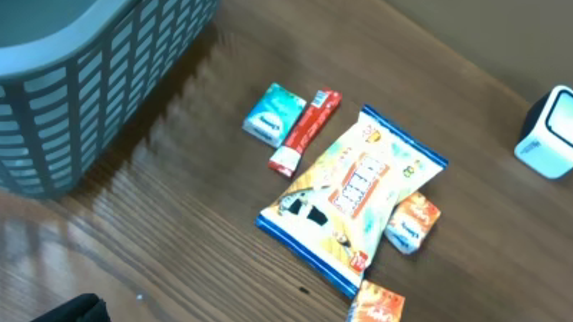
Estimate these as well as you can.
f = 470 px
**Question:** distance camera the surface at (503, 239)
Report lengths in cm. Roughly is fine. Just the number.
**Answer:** 62

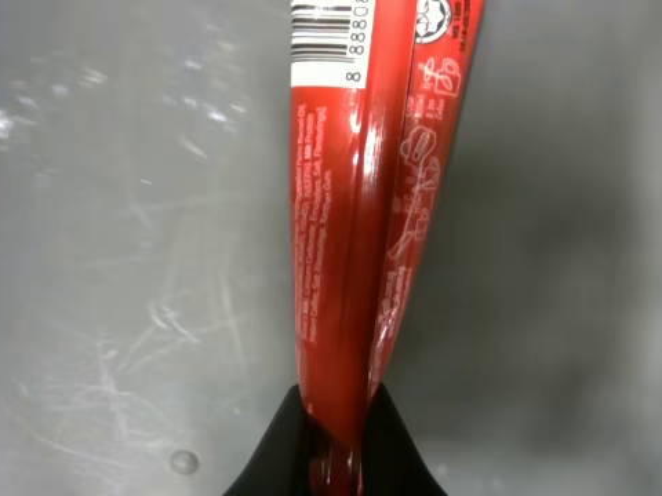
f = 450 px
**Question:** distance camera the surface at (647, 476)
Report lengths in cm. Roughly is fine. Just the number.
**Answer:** 10

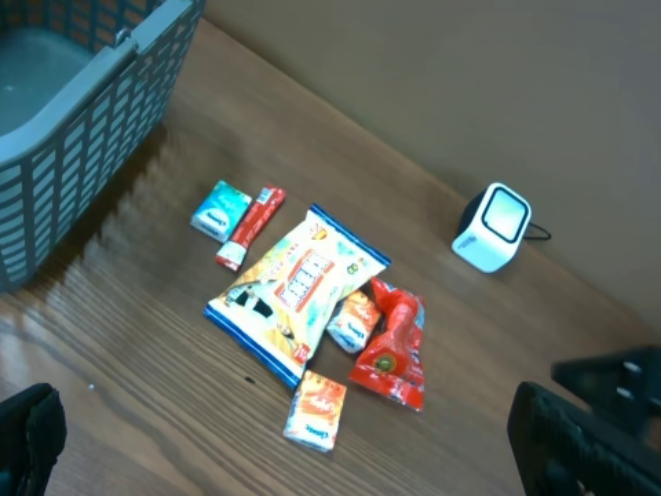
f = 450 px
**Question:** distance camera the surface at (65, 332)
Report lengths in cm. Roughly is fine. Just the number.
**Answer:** 44

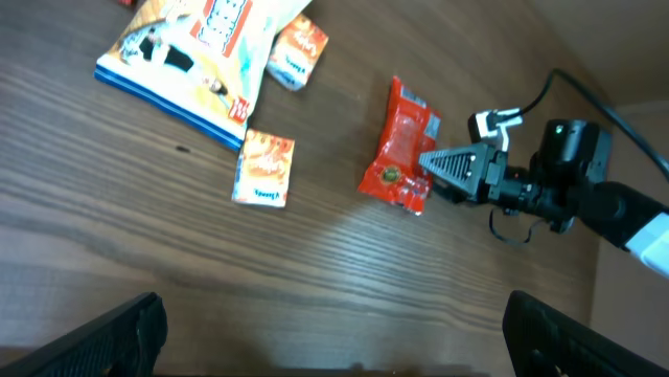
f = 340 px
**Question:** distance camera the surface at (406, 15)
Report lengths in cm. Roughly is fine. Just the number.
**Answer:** 50

